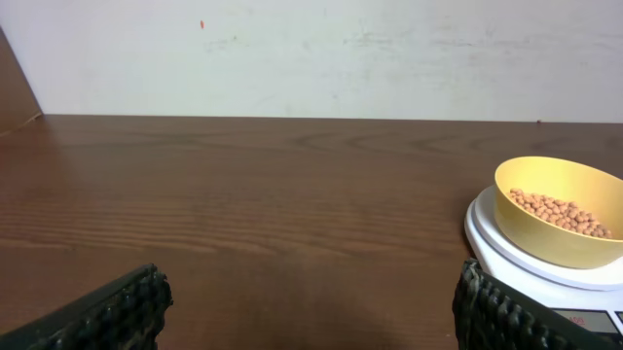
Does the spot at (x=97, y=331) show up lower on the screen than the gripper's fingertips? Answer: Yes.
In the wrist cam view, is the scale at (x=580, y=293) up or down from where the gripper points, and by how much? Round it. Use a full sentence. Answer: In the gripper's own frame, the scale at (x=580, y=293)'s up/down displacement from the approach line is 5 in down.
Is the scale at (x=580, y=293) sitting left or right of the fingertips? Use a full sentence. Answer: To bring the tool in line with the scale at (x=580, y=293), nudge it right.
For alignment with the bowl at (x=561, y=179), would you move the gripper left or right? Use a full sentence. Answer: To grasp the bowl at (x=561, y=179), the jaws have to slide right.
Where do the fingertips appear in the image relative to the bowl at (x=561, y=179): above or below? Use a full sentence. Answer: In the image, the fingertips are below the bowl at (x=561, y=179).
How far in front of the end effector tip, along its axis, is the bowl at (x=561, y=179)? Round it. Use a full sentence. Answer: Ignoring sideways offset, the bowl at (x=561, y=179) is ahead of the fingertips along the gripper's axis by 8 in.
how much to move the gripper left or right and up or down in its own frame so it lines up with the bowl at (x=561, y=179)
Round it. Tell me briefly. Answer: Go 10 in right and 3 in down.
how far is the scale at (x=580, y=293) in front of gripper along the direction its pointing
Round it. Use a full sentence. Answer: Depth-wise, along the approach, the scale at (x=580, y=293) lies in front of the fingers by 5 in.
